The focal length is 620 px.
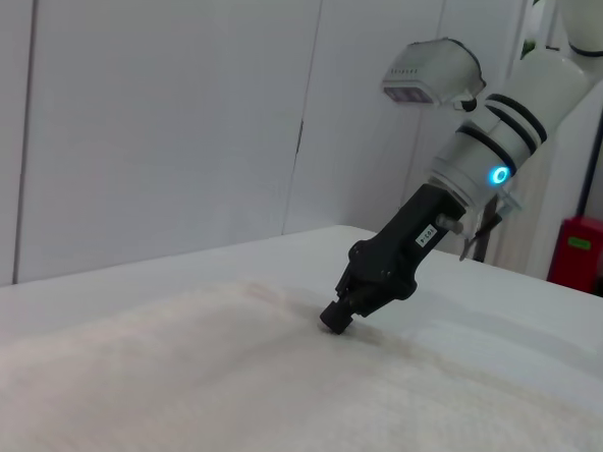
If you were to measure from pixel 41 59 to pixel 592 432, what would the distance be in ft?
1.59

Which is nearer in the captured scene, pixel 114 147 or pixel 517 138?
pixel 517 138

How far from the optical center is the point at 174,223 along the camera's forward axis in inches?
25.95

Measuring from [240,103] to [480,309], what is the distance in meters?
0.35

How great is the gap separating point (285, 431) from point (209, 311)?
18.7 centimetres

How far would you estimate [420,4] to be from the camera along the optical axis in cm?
101.6

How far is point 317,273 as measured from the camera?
2.297 ft

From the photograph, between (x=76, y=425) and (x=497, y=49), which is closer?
(x=76, y=425)

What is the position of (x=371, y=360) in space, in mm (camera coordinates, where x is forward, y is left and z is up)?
(478, -53, -104)

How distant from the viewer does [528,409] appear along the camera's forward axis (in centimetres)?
44.4

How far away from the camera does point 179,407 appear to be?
36.8 centimetres

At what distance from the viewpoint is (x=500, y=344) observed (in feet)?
1.87

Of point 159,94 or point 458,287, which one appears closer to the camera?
point 159,94

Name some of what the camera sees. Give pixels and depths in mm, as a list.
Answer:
- grey wall [160, 121]: 604 mm
- cloth [231, 387]: 402 mm

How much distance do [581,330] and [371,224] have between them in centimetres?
47.2

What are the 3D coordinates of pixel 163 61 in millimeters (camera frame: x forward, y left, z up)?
(588, 130, 156)

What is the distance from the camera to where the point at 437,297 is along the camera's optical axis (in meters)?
0.69

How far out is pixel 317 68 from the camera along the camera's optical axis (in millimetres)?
811
